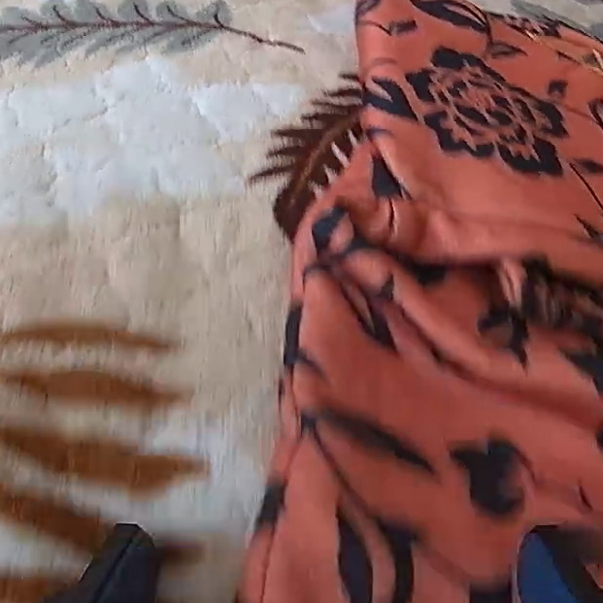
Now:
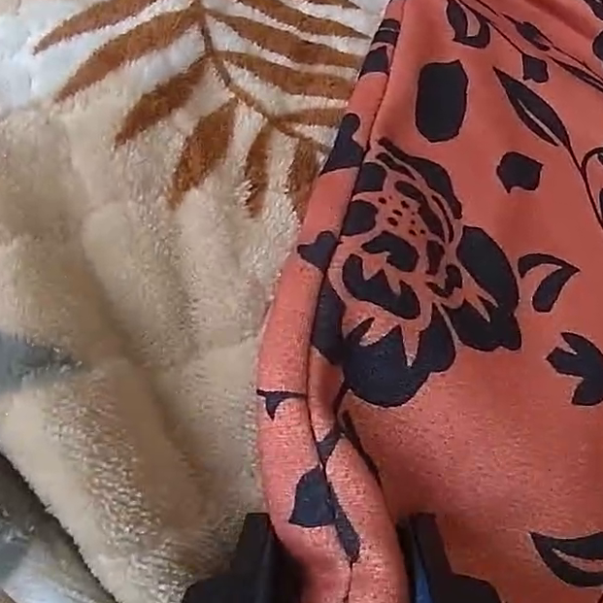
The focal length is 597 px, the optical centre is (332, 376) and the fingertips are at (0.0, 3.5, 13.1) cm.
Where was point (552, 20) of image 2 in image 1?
[534, 420]
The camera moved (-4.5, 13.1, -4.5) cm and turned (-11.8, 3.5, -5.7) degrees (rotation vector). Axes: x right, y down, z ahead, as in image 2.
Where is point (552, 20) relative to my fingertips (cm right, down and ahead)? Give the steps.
In image 1: (534, 420)
Lens distortion: too large to triangulate
Depth by eye ~ 20.1 cm
Right of the camera ~ 9.0 cm
Down from the camera ~ -14.6 cm
From the fingertips = (right, down, depth) - fingertips = (9.0, -14.6, 20.1) - (0.0, 3.5, 13.1) = (9.0, -18.1, 7.0) cm
If I closed now, would that point be between the fingertips? no
